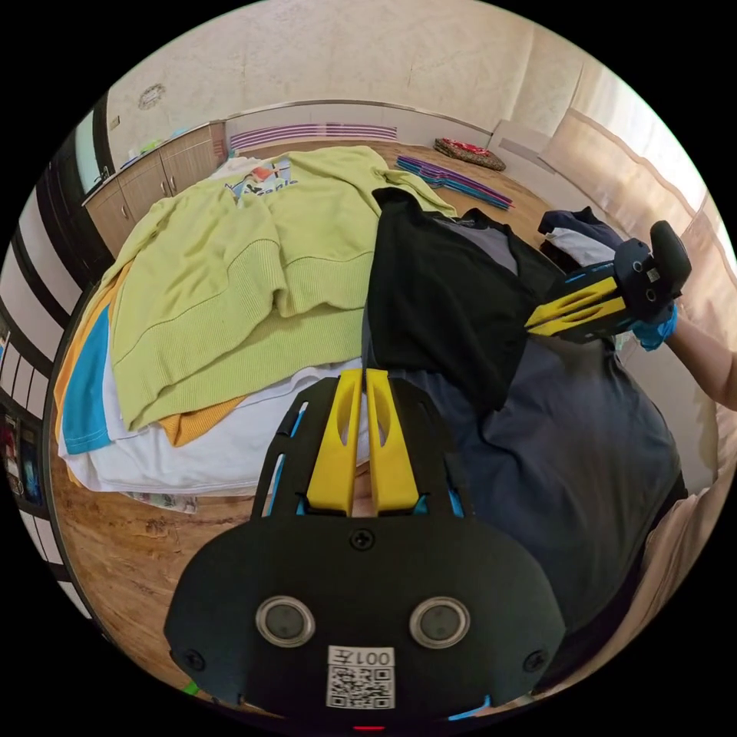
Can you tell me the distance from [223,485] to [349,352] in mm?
180

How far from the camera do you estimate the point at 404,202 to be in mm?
278

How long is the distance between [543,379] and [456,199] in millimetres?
610

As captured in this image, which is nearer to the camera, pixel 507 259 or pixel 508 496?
pixel 508 496

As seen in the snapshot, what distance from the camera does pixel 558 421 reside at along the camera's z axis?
0.186 metres

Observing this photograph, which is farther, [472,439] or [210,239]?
[210,239]

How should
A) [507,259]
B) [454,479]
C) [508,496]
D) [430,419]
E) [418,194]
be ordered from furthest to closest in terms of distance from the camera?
[418,194]
[507,259]
[508,496]
[430,419]
[454,479]

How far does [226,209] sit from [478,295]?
436 mm

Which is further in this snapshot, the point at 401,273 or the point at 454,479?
the point at 401,273

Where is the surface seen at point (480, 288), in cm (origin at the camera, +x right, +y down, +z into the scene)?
(12.7, -10.0, 22.7)

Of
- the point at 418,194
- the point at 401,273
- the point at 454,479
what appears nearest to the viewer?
the point at 454,479

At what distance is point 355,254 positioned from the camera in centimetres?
22.3

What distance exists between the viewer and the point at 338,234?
229 millimetres

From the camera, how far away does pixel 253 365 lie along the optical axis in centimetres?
17.7

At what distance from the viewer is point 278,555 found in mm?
40

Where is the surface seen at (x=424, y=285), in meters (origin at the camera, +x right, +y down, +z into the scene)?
(0.053, -0.090, 0.208)

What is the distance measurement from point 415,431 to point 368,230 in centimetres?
25.2

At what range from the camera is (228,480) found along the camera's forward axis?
0.156 m

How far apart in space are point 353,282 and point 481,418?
0.185 m

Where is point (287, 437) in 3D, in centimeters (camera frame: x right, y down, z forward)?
(-3.4, 2.6, 7.9)

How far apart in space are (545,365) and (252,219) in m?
0.396

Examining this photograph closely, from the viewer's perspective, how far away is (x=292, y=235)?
214 millimetres

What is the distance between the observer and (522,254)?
13.63 inches
